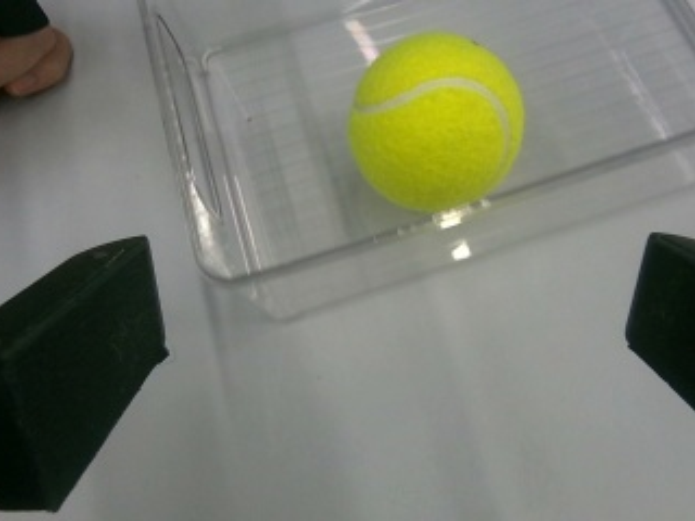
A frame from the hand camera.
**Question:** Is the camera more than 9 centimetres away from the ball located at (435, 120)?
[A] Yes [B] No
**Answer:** [A]

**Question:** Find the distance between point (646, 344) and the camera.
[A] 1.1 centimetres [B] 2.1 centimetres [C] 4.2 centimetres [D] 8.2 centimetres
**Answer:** [D]

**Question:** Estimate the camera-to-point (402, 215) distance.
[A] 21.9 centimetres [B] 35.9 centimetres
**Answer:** [A]

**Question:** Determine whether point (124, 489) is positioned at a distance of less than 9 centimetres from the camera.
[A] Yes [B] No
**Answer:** [B]

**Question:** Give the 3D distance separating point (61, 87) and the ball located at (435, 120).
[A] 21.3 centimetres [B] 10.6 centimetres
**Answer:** [A]

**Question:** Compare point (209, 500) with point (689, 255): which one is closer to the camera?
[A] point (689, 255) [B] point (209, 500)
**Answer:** [A]

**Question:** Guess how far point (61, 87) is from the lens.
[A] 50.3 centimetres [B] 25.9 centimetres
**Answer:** [B]

